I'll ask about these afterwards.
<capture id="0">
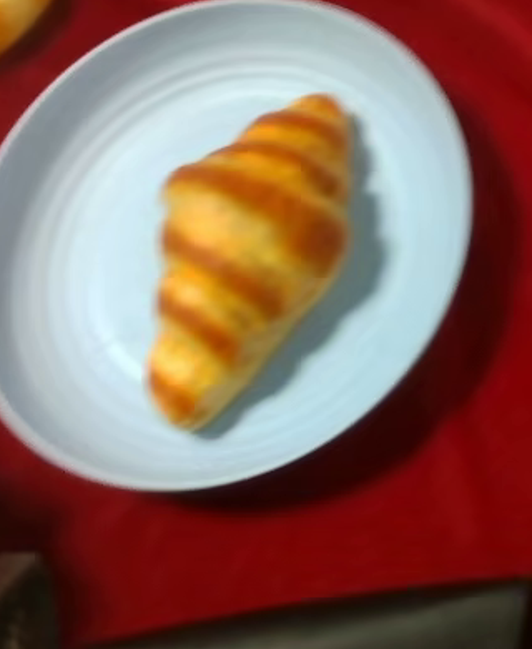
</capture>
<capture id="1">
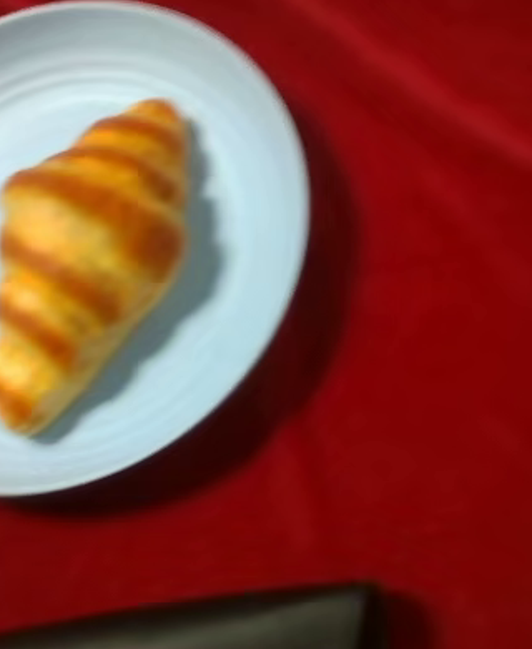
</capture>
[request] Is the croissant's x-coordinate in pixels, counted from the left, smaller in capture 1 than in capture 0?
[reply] yes
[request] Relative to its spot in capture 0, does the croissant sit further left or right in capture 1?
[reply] left
